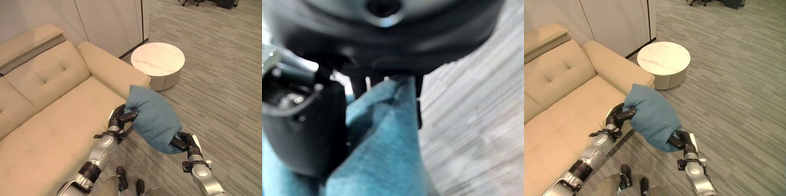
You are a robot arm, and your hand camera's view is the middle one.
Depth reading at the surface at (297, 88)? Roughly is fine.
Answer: about 6cm
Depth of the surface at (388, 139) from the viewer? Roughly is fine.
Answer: about 7cm
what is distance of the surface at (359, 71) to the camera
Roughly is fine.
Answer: about 8cm
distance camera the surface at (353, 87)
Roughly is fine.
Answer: about 11cm
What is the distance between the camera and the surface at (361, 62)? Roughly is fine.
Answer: about 7cm
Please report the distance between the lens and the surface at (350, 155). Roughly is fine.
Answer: about 7cm
